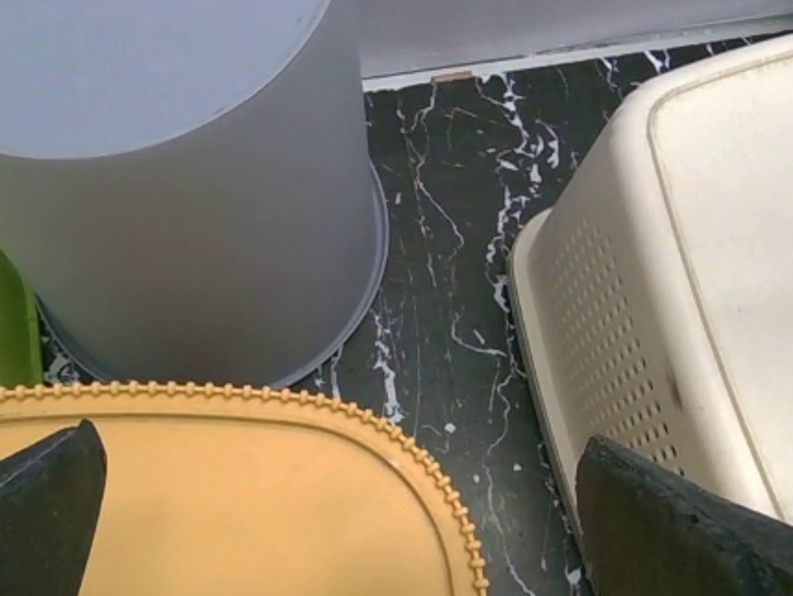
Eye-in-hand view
The grey cylinder is positioned to the gripper's left.
The gripper's remaining advance to be level with the grey cylinder is 7.3 in.
